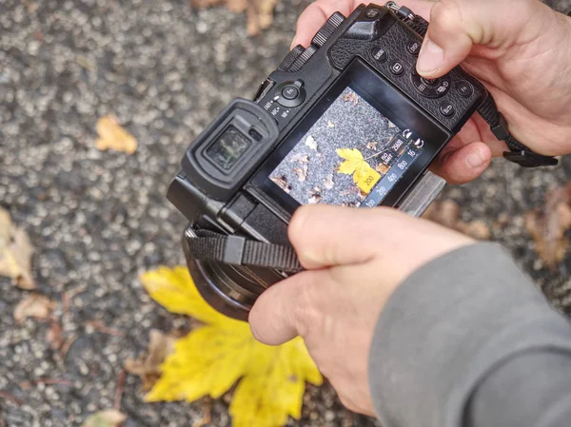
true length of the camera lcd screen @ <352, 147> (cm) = 7.0
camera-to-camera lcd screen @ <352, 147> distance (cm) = 35.6
